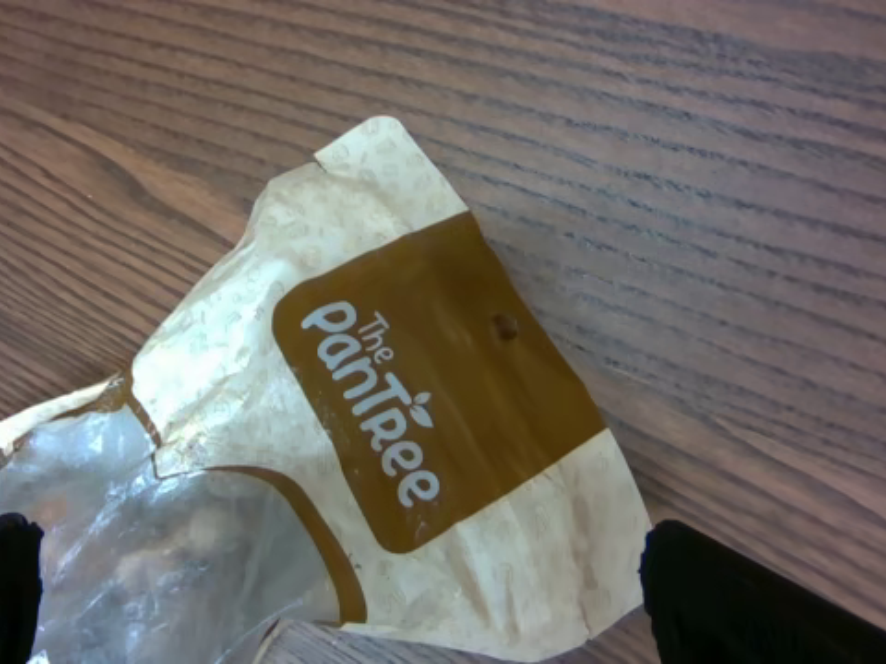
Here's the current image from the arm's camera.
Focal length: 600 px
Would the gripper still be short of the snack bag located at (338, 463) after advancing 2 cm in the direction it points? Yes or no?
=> yes
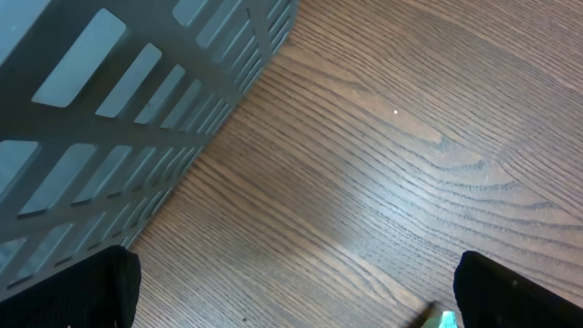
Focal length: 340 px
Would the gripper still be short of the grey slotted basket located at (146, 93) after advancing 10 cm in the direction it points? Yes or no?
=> no
